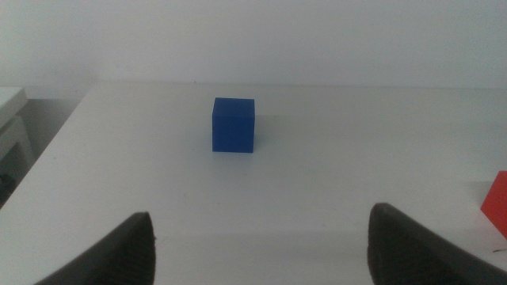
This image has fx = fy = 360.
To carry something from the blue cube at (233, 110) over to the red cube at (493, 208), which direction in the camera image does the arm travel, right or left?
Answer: right
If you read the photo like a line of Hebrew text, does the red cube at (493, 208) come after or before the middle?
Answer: before
